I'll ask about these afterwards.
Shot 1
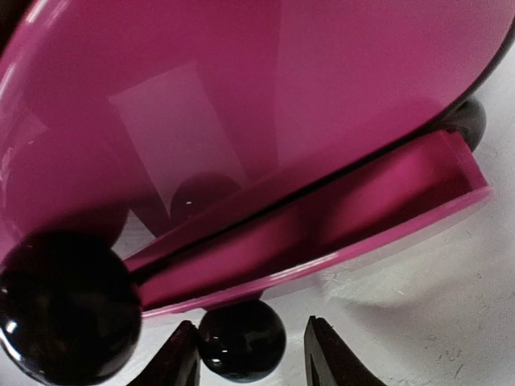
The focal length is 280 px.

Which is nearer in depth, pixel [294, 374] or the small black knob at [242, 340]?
The nearer one is the small black knob at [242, 340].
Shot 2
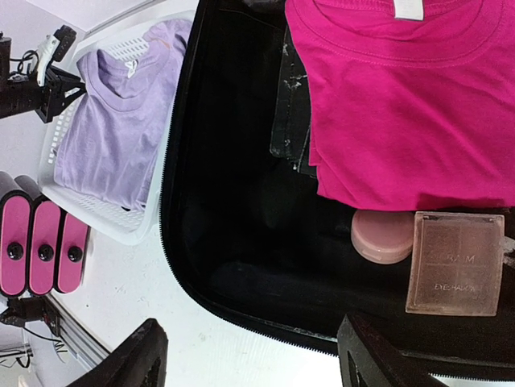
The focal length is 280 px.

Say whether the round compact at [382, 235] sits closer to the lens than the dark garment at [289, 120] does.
Yes
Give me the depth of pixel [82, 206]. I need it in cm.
32.2 centimeters from the camera.
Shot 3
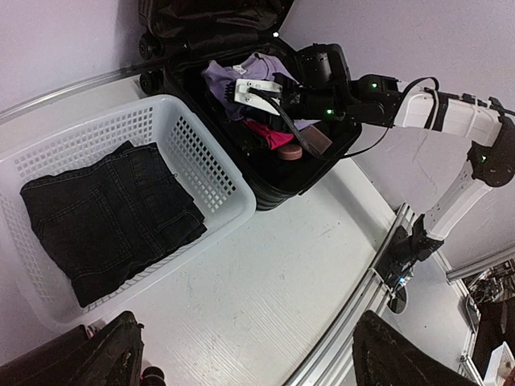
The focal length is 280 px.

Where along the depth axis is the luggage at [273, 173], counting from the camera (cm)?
About 55.9 centimeters.
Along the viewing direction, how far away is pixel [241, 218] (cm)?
I'd estimate 39.2 centimeters.
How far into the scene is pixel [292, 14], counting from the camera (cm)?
Depth: 70.1 centimeters.
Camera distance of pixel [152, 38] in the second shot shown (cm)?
Pixel [152, 38] in the second shot shown sits about 29.1 centimeters away.
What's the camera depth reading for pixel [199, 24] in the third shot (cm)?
It's 55.1 centimeters away.
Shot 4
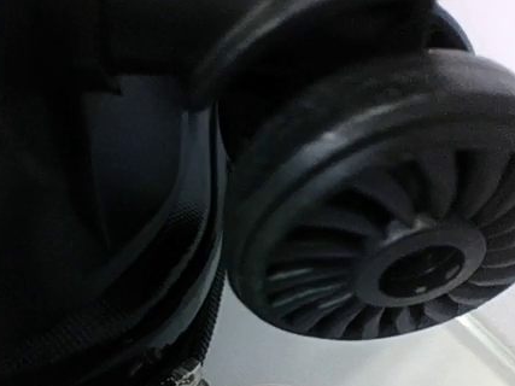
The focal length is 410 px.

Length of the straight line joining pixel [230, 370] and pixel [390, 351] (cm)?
approx 10.3 centimeters
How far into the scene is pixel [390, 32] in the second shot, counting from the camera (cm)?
About 17.8 centimeters from the camera.
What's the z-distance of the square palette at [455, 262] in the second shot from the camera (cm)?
14.2 centimeters.
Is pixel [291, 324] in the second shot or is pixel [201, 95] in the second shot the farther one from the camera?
My answer is pixel [201, 95] in the second shot.
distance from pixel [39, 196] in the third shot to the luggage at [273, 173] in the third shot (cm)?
Estimated: 42.9 centimeters.
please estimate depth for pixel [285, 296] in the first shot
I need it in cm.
About 11.6 centimeters.
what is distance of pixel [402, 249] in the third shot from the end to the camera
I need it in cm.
Maybe 17.5 centimeters.
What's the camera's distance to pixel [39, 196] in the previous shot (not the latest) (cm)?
31.9 centimeters from the camera.
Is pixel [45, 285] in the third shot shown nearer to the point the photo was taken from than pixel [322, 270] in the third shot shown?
Yes
